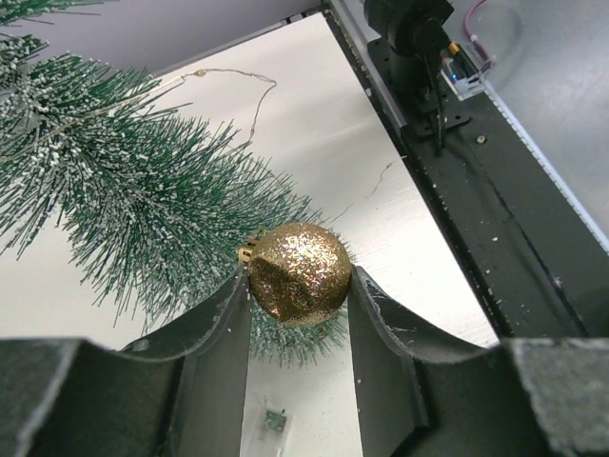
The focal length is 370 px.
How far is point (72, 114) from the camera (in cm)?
14.2
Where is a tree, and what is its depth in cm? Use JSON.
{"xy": [155, 194], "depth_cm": 17.5}
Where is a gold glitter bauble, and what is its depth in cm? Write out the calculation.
Position in the image: (299, 267)
Endpoints: (299, 223), (299, 326)
Apparent size = 326 - 223 = 103 px
True size ≈ 3.7 cm
Distance = focal length × true size / apparent size = 370 × 3.7 / 103 = 13.3 cm
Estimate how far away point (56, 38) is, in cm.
62.7
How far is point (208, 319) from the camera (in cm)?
9.0
